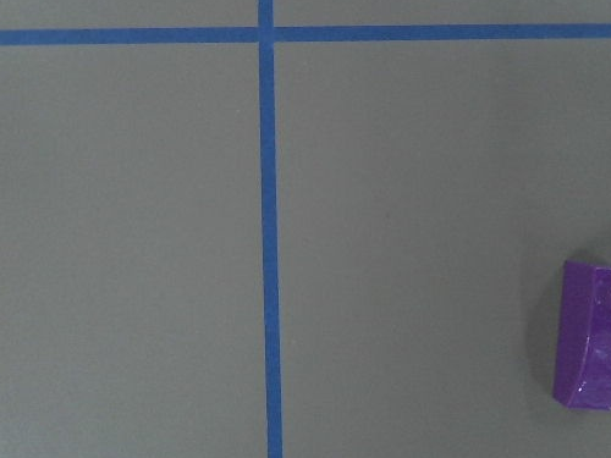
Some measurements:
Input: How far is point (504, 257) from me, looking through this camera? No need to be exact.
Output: Approximately 38 cm.
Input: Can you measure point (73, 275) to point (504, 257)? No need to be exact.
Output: Roughly 28 cm.
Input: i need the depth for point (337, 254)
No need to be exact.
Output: It's roughly 37 cm from the lens.
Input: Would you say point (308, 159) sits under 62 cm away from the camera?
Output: Yes
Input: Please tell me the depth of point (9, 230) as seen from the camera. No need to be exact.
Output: Point (9, 230) sits about 37 cm away.
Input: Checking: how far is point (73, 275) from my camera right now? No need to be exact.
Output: Roughly 37 cm.
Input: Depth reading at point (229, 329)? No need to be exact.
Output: Roughly 37 cm.
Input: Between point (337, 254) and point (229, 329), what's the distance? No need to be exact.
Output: That's roughly 9 cm.
